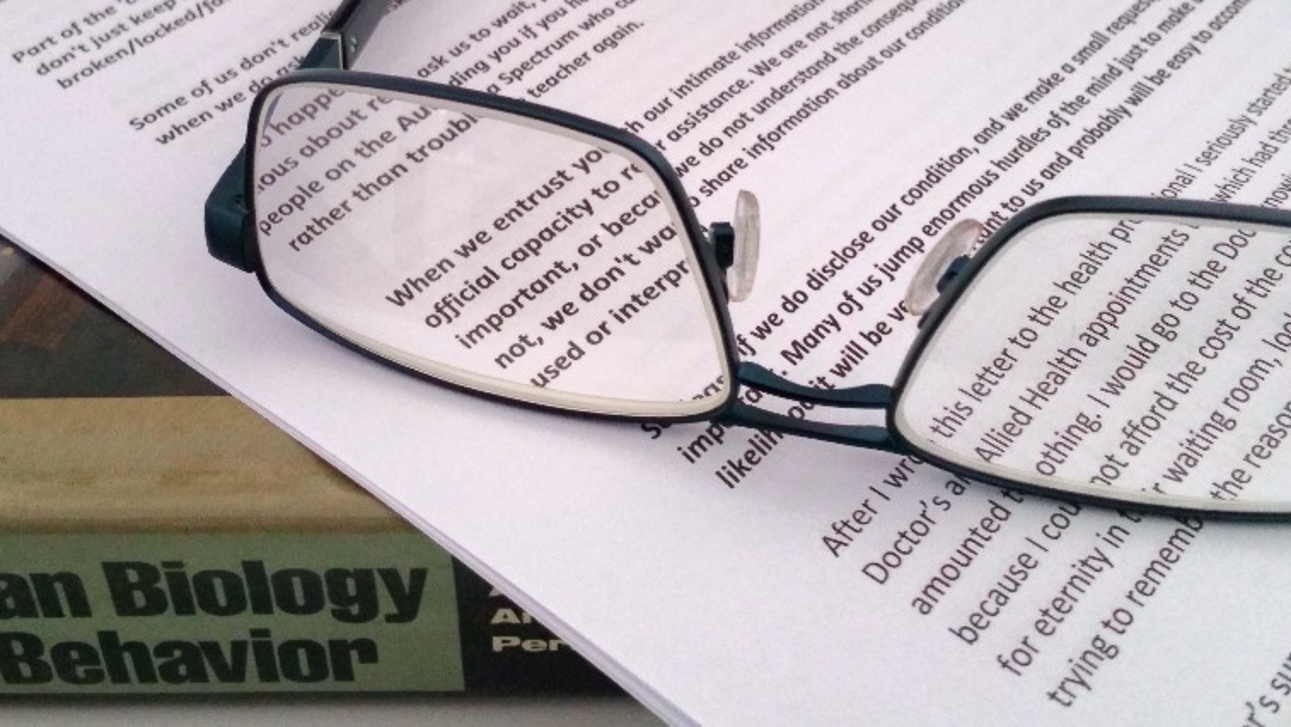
Query: Is the point at (1121,72) further back in the scene than the book spine at (53,618)? (yes/no)
Result: Yes
Query: How much distance separates the camera from the point at (635,255)?
Result: About 16.6cm
Query: How far is the right eyeglass lens at (1211,362) from where the picture was taken?
Result: About 16.1cm
Query: Determine whether the left eyeglass lens at (485,250) is positioned at a distance of less than 22cm from the camera. (yes/no)
Result: Yes
Query: Camera distance of the point at (17,115)?
Result: About 17.8cm
Query: I need to know: is the point at (323,483) over 30cm from the camera? (yes/no)
Result: No
